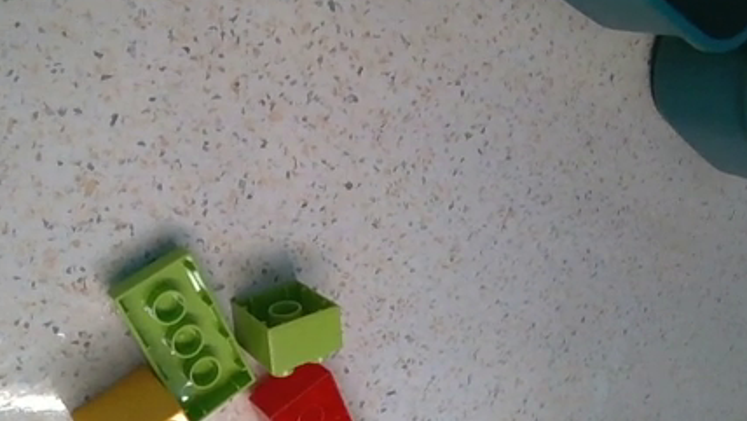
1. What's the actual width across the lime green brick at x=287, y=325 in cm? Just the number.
4.2
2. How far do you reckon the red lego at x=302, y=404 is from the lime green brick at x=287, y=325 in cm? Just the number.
4.4
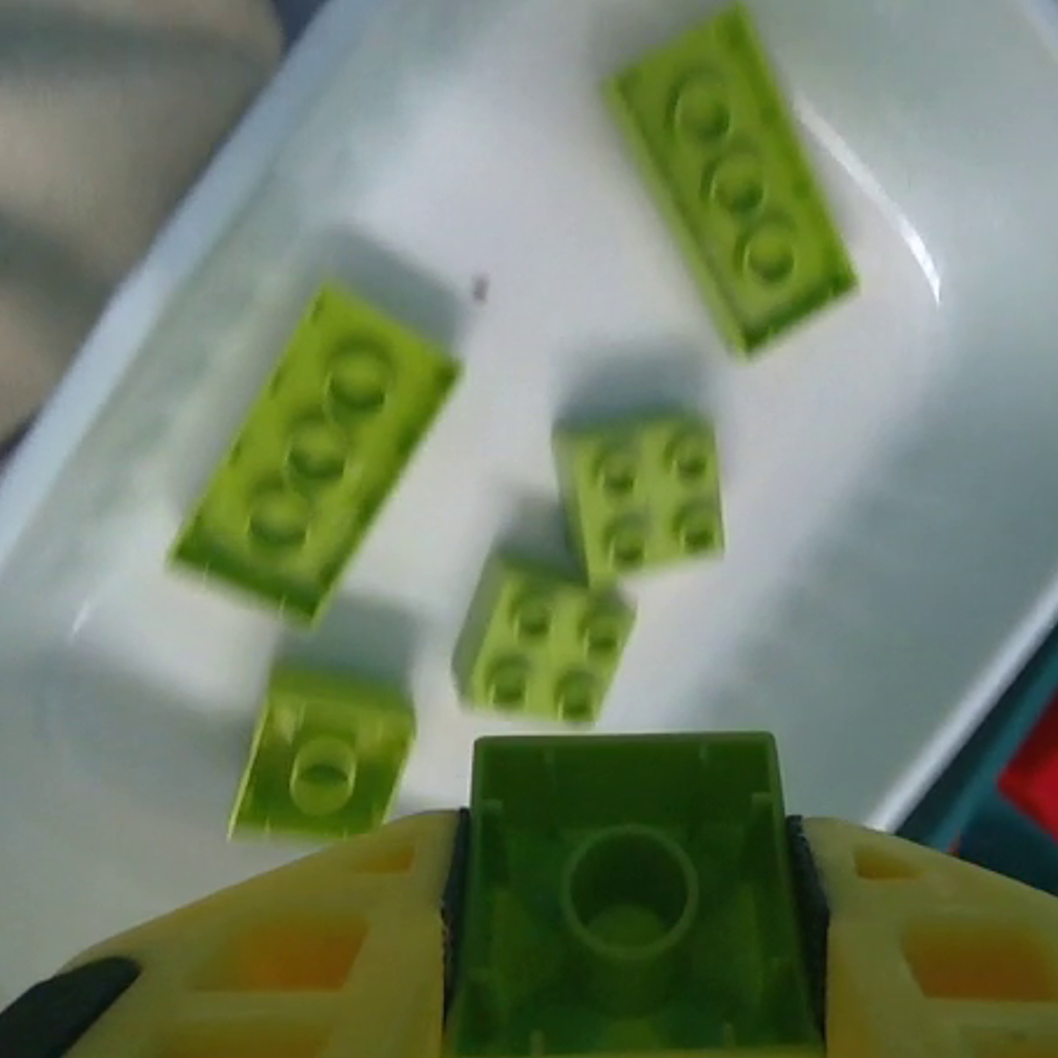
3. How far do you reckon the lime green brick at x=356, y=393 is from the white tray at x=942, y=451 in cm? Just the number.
13.4
